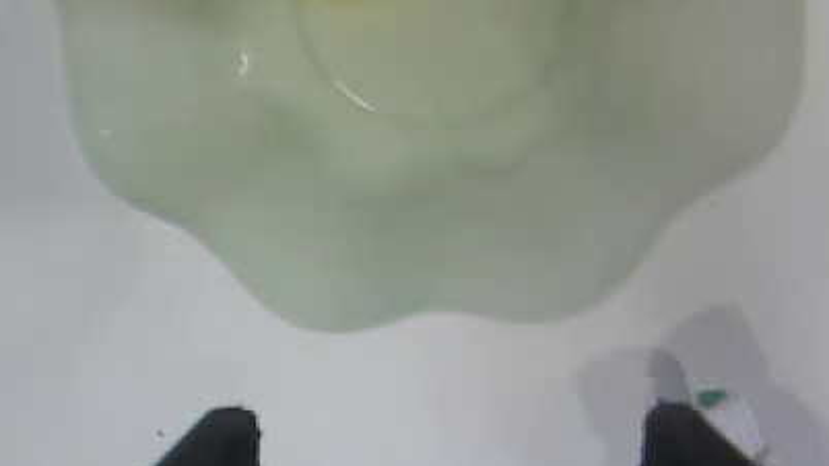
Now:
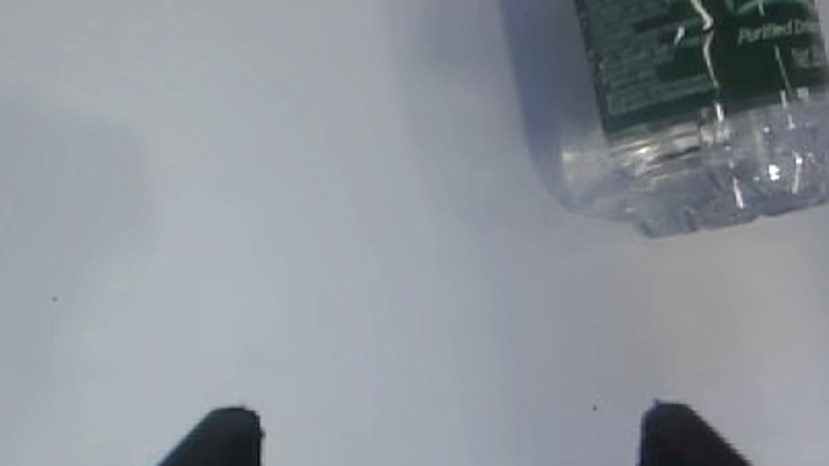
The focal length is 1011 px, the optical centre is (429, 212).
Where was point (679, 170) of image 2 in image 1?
out of view
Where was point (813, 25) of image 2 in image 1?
out of view
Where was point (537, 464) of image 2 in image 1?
out of view
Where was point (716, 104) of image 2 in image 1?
out of view
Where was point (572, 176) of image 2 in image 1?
out of view
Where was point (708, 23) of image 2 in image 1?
out of view
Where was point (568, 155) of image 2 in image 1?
out of view
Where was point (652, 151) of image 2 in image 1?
out of view
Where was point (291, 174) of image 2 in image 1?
out of view
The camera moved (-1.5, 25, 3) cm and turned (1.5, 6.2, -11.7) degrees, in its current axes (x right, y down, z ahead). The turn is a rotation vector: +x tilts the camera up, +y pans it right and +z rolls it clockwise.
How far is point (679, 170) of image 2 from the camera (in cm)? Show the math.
Same point in image 1: out of view, so can't triangulate
Estimated depth ~ 25.2 cm
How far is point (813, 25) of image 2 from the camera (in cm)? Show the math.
Same point in image 1: out of view, so can't triangulate
Estimated depth ~ 25.2 cm
